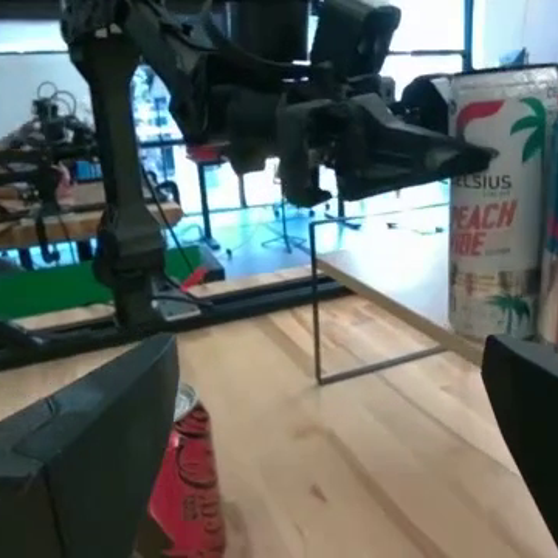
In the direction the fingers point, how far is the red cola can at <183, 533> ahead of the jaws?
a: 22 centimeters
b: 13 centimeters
b
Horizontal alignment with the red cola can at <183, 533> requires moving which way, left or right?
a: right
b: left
b
